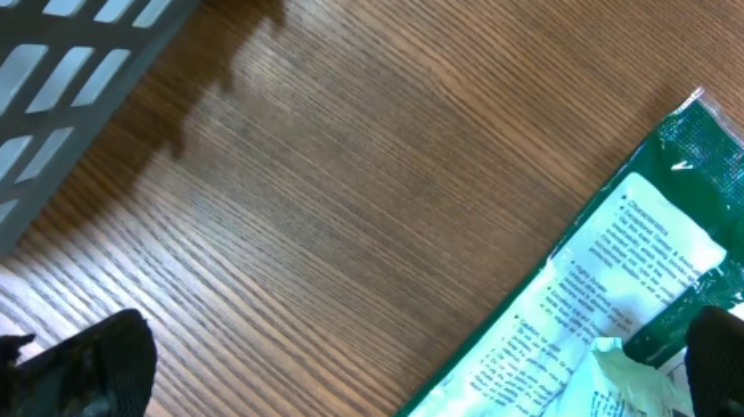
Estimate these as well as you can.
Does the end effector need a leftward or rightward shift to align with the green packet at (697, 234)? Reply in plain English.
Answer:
In this image, the green packet at (697, 234) sits on the gripper's right.
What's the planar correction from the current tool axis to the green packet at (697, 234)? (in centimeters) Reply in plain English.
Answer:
To line the gripper up with the green packet at (697, 234) in its own frame, it should move 11.7 cm to the right and 5.6 cm down.
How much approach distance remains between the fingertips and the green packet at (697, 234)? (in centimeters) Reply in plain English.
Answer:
The approach depth from the fingertips to the green packet at (697, 234) is about 11.3 cm.
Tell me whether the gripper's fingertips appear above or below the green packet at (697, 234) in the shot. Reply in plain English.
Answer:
In the shot, the gripper's fingertips are below the green packet at (697, 234).
